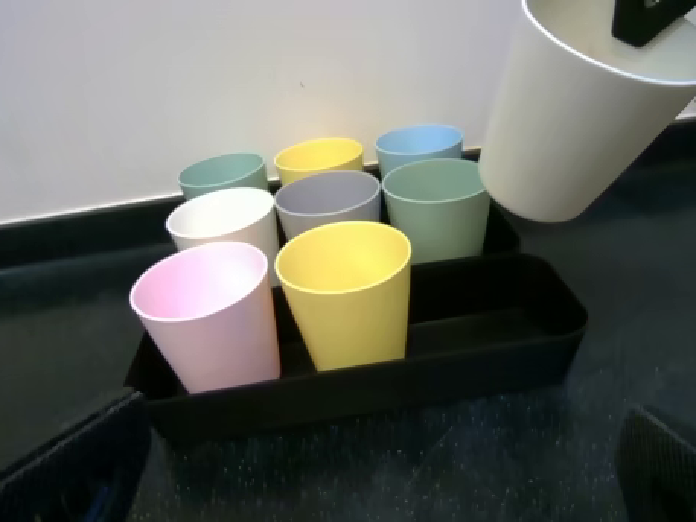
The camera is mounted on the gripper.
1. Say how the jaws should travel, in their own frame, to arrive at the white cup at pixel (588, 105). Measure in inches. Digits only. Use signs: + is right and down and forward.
3.0, -2.0, 4.9
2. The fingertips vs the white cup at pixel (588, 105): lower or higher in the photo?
Lower
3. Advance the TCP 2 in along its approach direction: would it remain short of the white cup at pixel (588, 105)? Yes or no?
Yes
